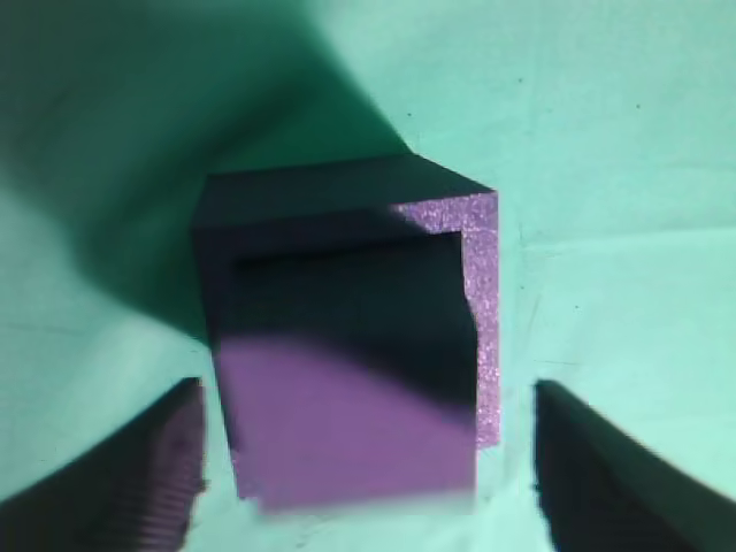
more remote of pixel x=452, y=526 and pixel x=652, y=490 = Pixel x=452, y=526.
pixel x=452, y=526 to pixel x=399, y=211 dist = 8.6 inches.
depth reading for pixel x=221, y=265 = 5.7 inches.
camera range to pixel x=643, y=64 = 9.1 inches.
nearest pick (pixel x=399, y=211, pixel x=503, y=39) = Pixel x=399, y=211.
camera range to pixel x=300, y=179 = 7.5 inches.
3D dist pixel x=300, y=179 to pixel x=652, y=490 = 5.5 inches.
